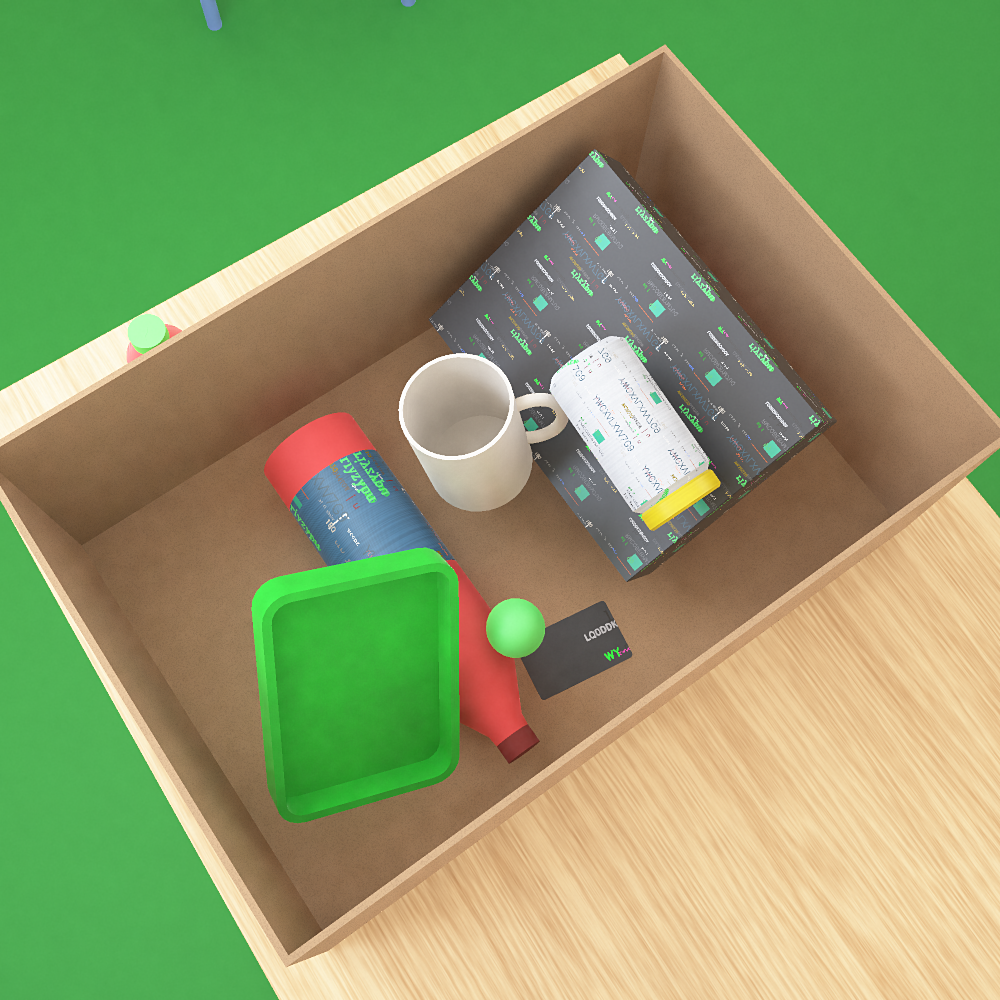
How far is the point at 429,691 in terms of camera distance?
2.964ft

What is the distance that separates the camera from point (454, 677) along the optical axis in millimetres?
879

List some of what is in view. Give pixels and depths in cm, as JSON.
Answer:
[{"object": "box", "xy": [672, 323], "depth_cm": 91.9}, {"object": "jar", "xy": [633, 431], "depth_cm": 84.4}]

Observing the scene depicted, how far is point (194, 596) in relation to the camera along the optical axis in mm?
1008

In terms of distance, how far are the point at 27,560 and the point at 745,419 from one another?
4.785 ft

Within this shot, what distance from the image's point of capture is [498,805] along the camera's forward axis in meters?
0.748

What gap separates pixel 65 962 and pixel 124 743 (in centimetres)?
32.8

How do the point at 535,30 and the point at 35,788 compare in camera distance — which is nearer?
the point at 35,788

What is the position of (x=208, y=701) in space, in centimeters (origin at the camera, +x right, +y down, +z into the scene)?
(-24.0, 16.6, 98.0)

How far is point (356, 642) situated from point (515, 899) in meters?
0.256

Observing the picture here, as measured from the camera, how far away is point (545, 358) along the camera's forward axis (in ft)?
3.178

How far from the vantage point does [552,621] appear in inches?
39.67

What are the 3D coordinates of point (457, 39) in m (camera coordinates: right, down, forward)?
(-0.083, -0.898, 2.323)

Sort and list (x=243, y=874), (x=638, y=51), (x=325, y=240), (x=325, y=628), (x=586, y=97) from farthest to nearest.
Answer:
(x=638, y=51)
(x=325, y=240)
(x=586, y=97)
(x=325, y=628)
(x=243, y=874)

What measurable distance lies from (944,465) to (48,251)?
1.747m

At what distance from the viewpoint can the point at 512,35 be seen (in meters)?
2.329

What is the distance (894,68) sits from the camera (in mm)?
2324
